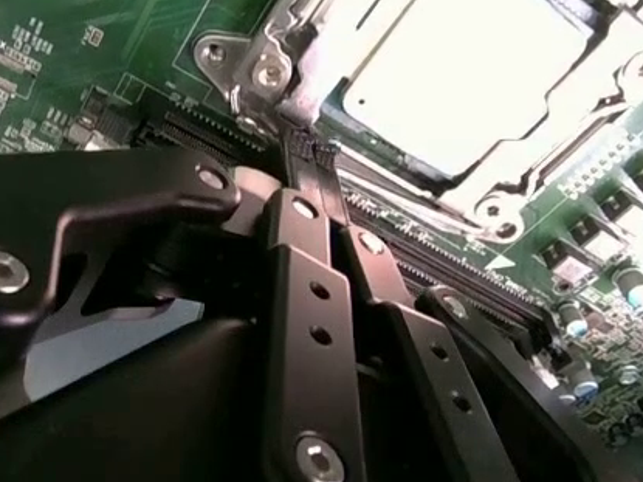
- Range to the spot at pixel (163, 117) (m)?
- It's roughly 0.142 m from the lens.
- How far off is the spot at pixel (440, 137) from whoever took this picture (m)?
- Estimated at 0.151 m.
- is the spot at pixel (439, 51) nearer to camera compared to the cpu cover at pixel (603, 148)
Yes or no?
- Yes
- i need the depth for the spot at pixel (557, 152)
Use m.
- Maybe 0.159 m.
